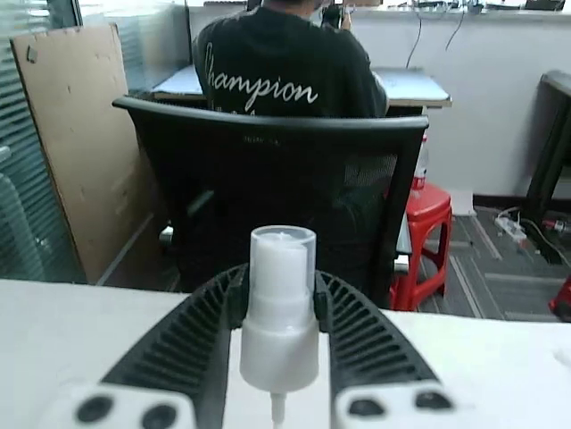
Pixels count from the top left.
which one is more distant point column 508, row 298 or point column 71, row 265
Reply in plain English.
Measured from the camera, the farther of point column 508, row 298 and point column 71, row 265 is point column 508, row 298.
Compute the depth of point column 385, row 189 in camera coordinates. Use cm. Reply in plain English.
The camera is separated from point column 385, row 189 by 69.5 centimetres.
Please compare point column 119, row 256 and point column 12, row 232 and say which is nearer to the camera. Reply in plain English.
Looking at point column 119, row 256 and point column 12, row 232, what sits nearer the lens is point column 12, row 232.
Okay, point column 175, row 154 versus point column 495, row 184: which one's closer to the camera? Reply in plain English.
In this photo, of point column 175, row 154 and point column 495, row 184, the one closer to the camera is point column 175, row 154.
Straight-line distance, point column 175, row 154 to point column 385, row 189? Use cm. Reply in plain English.
The distance from point column 175, row 154 to point column 385, row 189 is 36.1 centimetres.
